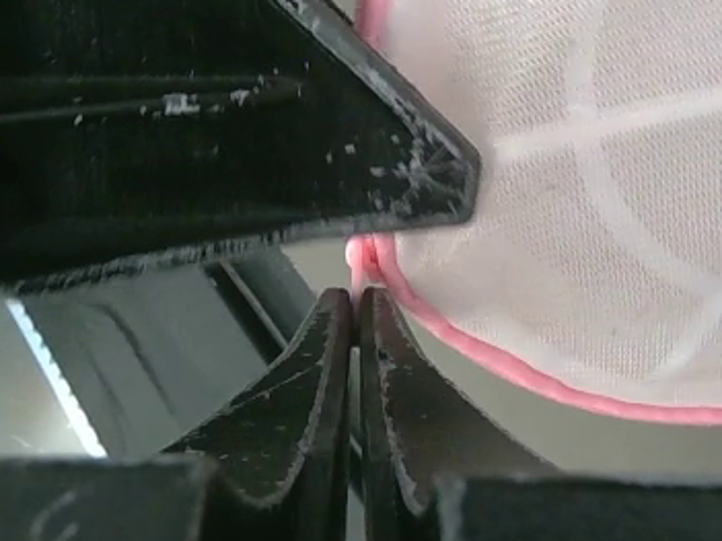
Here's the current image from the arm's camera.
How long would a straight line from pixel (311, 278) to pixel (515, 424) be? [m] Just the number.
0.106

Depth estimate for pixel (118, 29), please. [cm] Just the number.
10.2

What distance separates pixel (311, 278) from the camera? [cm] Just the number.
35.2

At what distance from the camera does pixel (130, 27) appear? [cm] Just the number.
10.2

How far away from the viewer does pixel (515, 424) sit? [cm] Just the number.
30.6

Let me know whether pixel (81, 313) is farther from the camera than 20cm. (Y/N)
Y

